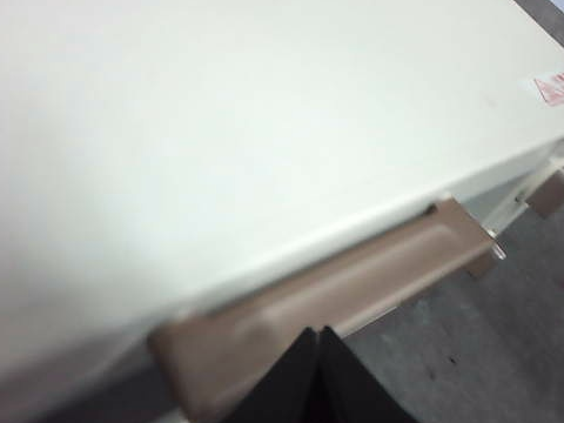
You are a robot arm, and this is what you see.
(1) Give the distance from the end effector fingertips to the tan handle seen at [322, 296]. (in meters)
Solution: 0.050
(2) Determine if the end effector, advanced 0.4 metres along its pointing direction, would still be short of the red warning sticker seen at [557, 87]. Answer yes or no.
Solution: no
(3) Does the robot need to move its hand up or down, as its camera sees things, to point at the oven seen at [229, 107]?
Solution: up
(4) What's the planar correction from the current tool axis to the red warning sticker seen at [557, 87] (meters)?
Solution: right by 0.123 and up by 0.034
(5) How far must the jaws travel forward to reach the level of the oven seen at [229, 107] (meters)?
Solution: 0.088
